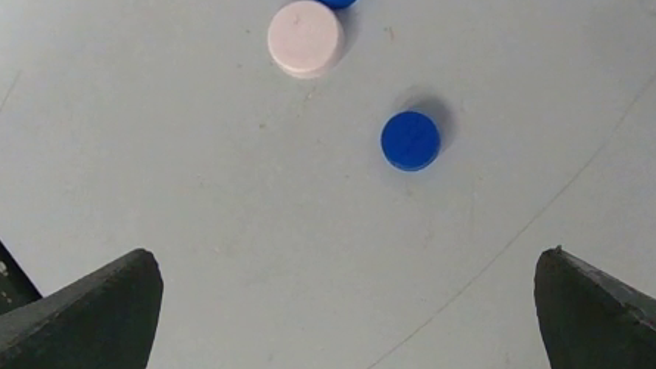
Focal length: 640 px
Width of the white cap please.
Answer:
4.0cm
Let me know the depth of the white cap.
Answer:
33.6cm
